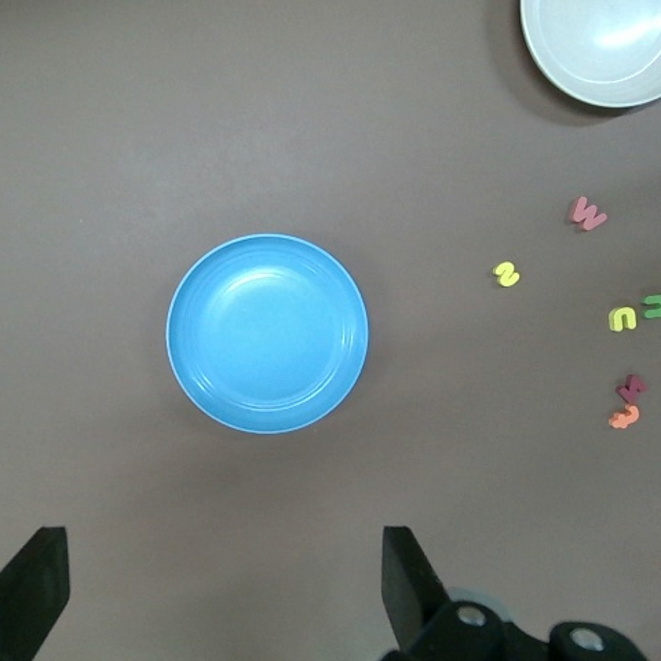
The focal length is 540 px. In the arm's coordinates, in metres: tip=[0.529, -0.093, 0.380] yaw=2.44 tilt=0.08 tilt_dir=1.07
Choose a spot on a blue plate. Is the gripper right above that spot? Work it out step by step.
Blue plate: pixel (269, 333)
Going straight down, the gripper lands at: (244, 336)
Error right in the image ≈ 0.025 m
Error up in the image ≈ 0.003 m
Image right, in the arm's axes = (cos(yaw), sin(yaw)) = (cos(2.44), sin(2.44)) = (-0.764, 0.645)
Image up, in the arm's axes = (-sin(yaw), cos(yaw)) = (-0.645, -0.764)
Move = error right · image right + error up · image up = 0.025 · (-0.764, 0.645) + 0.003 · (-0.645, -0.764) = (-0.021, 0.014) m
New position = tip + move = (0.529, -0.093) + (-0.021, 0.014) = (0.508, -0.079) m
Distance to move = √((-0.021)² + 0.014²) = 0.025 m
Lined up (within 0.02 m)? 0.025 ≥ 0.02, so no
